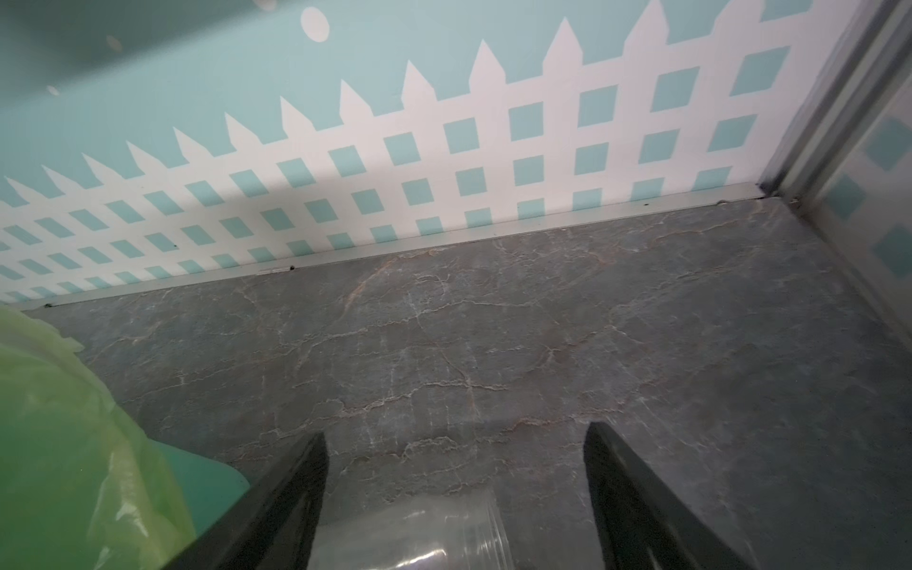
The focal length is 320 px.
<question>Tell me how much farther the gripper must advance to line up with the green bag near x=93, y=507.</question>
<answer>12 millimetres</answer>
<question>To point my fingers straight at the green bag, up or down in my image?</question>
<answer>down</answer>
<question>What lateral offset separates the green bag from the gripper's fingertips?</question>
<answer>144 millimetres to the left</answer>
